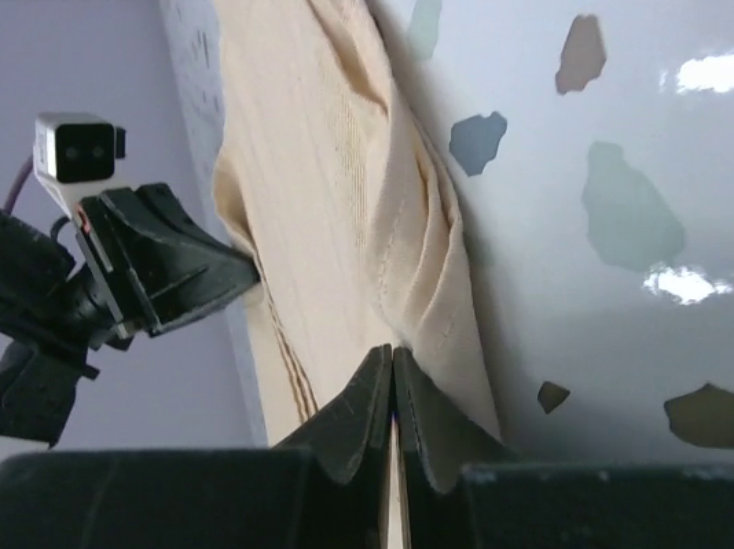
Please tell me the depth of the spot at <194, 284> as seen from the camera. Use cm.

35.5 centimeters

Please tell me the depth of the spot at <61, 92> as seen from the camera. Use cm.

64.0 centimeters

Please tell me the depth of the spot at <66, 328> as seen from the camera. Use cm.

42.3 centimeters

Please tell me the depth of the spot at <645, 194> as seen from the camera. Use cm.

6.8 centimeters

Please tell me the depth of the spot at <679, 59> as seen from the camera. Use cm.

5.9 centimeters

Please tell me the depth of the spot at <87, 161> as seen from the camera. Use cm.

38.3 centimeters

